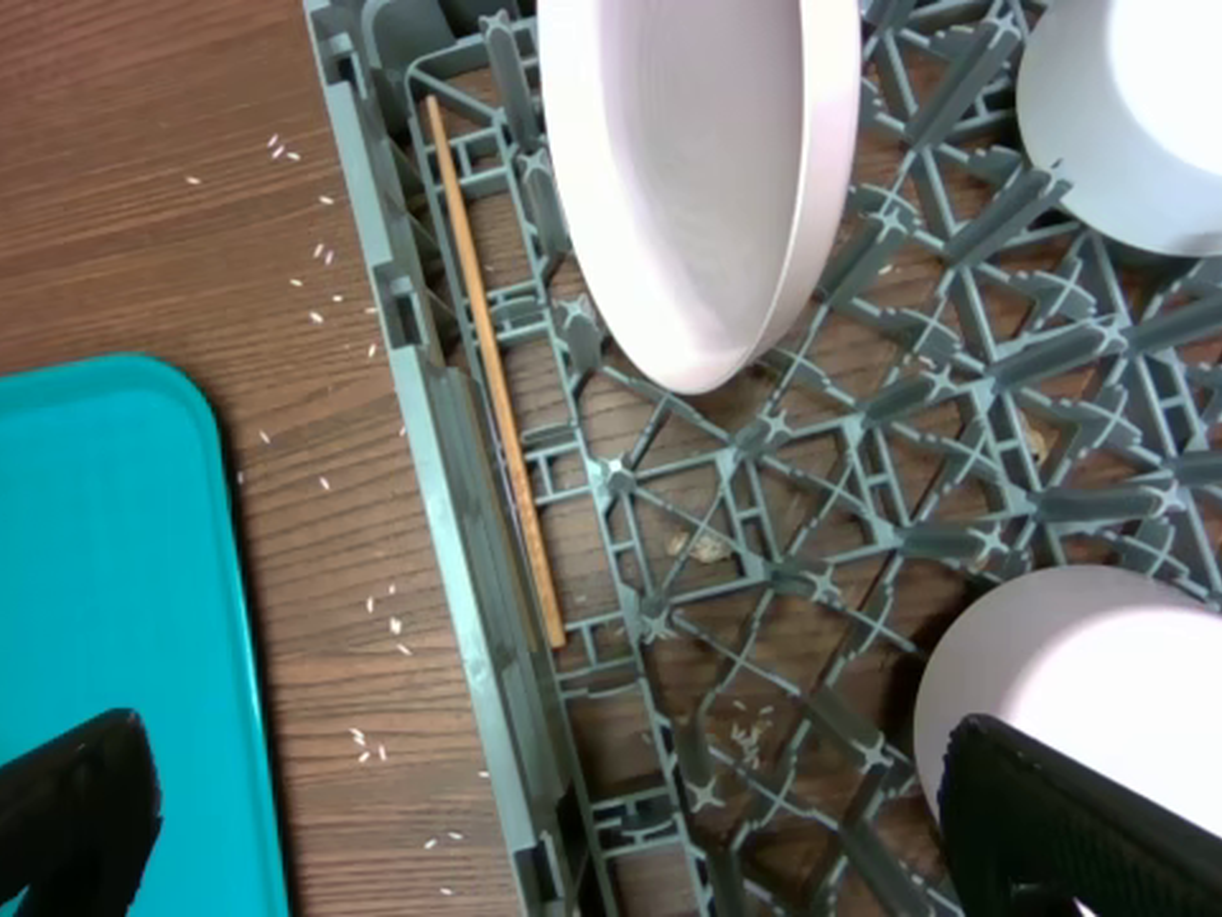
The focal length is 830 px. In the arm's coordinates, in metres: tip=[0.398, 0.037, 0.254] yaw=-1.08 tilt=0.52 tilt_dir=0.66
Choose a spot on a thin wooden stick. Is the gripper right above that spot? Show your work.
Thin wooden stick: pixel (436, 123)
Going straight down, the gripper lands at: (606, 590)
Offset right in the image: about -0.071 m
Offset up in the image: about 0.200 m
Image right, in the arm's axes = (cos(yaw), sin(yaw)) = (cos(-1.08), sin(-1.08)) = (0.471, -0.882)
Image up, in the arm's axes = (-sin(yaw), cos(yaw)) = (0.882, 0.471)
Move = offset right * image right + offset up * image up = -0.071 * (0.471, -0.882) + 0.200 * (0.882, 0.471) = (0.143, 0.157) m
Target = tip + move = (0.398, 0.037) + (0.143, 0.157) = (0.541, 0.194) m
Length of the move = sqrt(0.143^2 + 0.157^2) = 0.212 m
Lined up (within 0.02 m)? 0.212 >= 0.02, so no
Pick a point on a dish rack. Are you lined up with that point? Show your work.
Dish rack: pixel (1042, 398)
Going straight down, the gripper lands at: (606, 590)
Offset right in the image: about 0.171 m
Offset up in the image: about 0.076 m
Image right, in the arm's axes = (cos(yaw), sin(yaw)) = (cos(-1.08), sin(-1.08)) = (0.471, -0.882)
Image up, in the arm's axes = (-sin(yaw), cos(yaw)) = (0.882, 0.471)
Move = offset right * image right + offset up * image up = 0.171 * (0.471, -0.882) + 0.076 * (0.882, 0.471) = (0.148, -0.115) m
Target = tip + move = (0.398, 0.037) + (0.148, -0.115) = (0.546, -0.078) m
Length of the move = sqrt(0.148^2 + (-0.115)^2) = 0.187 m
Lined up (within 0.02 m)? 0.187 >= 0.02, so no
